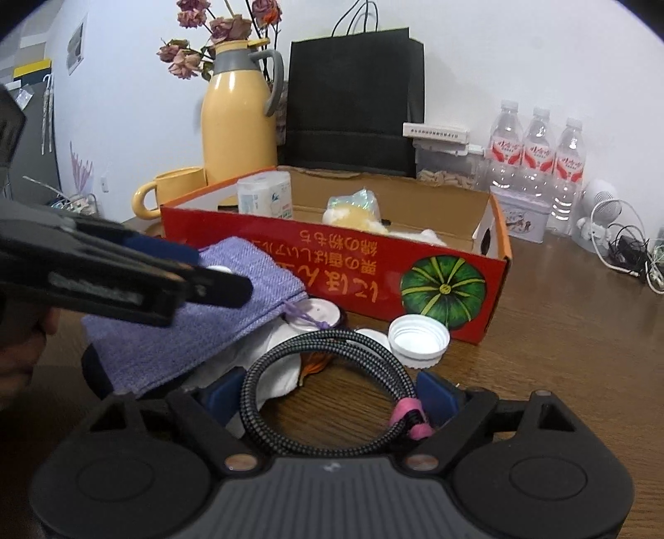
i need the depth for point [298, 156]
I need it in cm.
57 cm
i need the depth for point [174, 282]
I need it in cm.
11 cm
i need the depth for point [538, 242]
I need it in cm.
41 cm
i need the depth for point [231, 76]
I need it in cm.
41 cm
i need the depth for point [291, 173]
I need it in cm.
45 cm
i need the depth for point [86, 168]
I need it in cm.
130 cm
